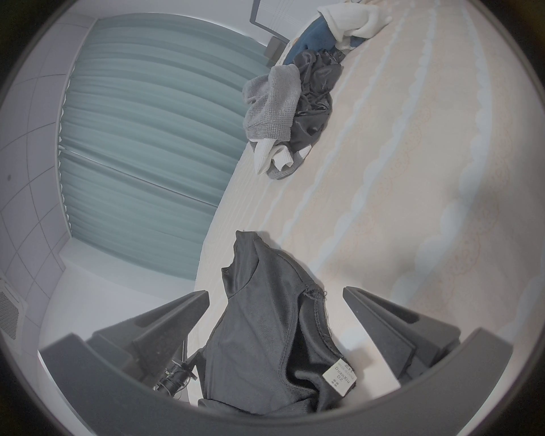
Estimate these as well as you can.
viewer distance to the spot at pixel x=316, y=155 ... 8 inches.
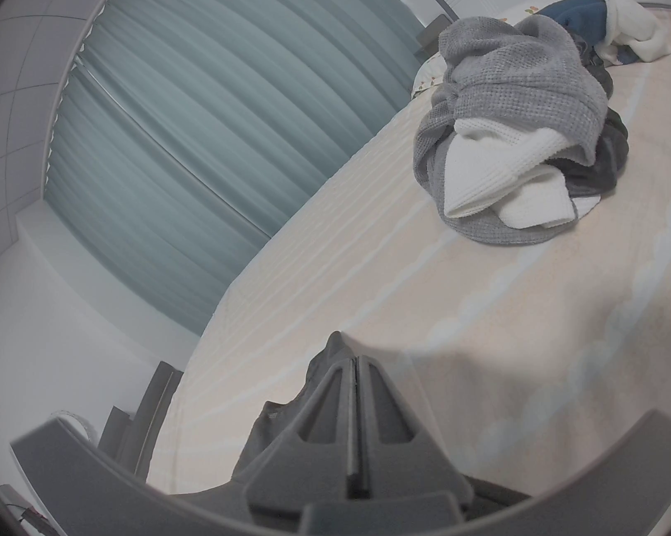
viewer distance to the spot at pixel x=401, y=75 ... 39 inches.
